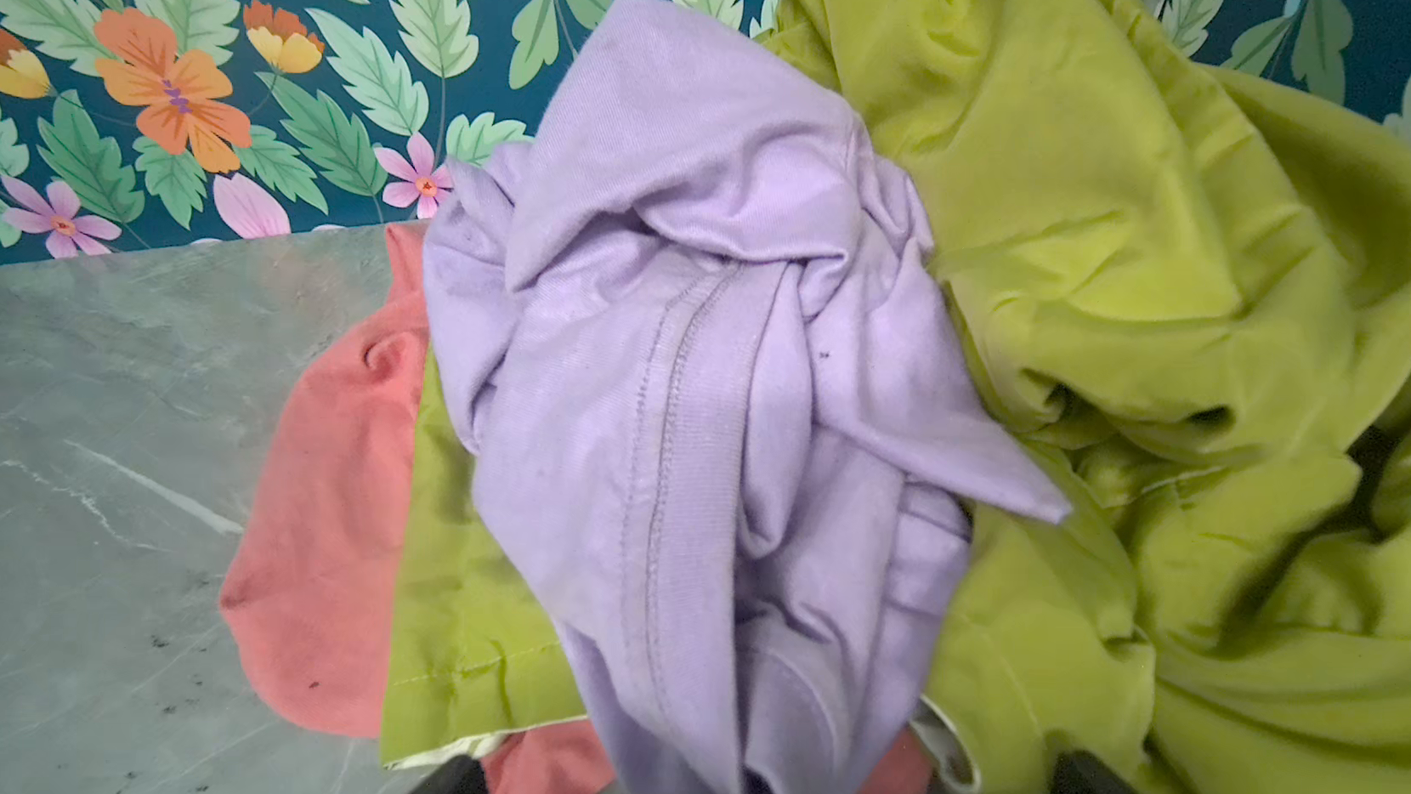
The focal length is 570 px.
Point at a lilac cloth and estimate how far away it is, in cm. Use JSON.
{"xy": [721, 422], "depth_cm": 12.9}
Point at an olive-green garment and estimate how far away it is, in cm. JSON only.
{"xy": [1270, 625], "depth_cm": 11.9}
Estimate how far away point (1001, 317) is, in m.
0.122
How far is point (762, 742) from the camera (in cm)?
9.5
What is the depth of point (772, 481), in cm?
12.7
